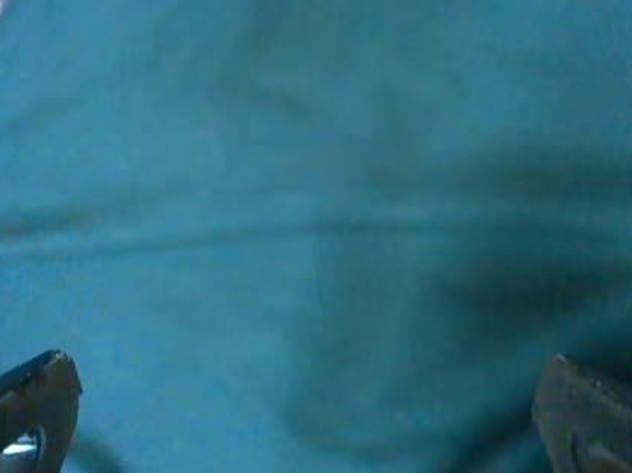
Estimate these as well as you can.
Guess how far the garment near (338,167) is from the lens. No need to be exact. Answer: 22 centimetres
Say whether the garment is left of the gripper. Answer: No
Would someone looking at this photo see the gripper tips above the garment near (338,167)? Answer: No
